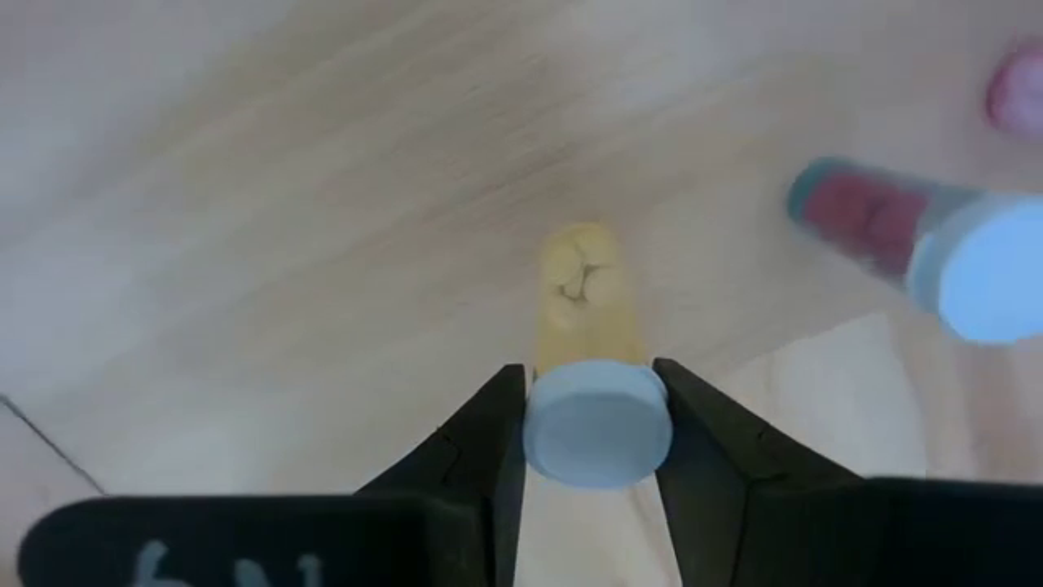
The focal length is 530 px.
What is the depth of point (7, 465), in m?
0.176
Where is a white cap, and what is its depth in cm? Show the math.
Location: (598, 429)
Endpoints: (525, 424), (670, 424)
Size in pixels = 670 - 525 = 145 px
True size: about 2.3 cm
Depth = focal length * true size / size in pixels = 530 * 2.3 / 145 = 8.4 cm
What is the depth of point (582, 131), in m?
0.135
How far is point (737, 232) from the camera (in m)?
0.148
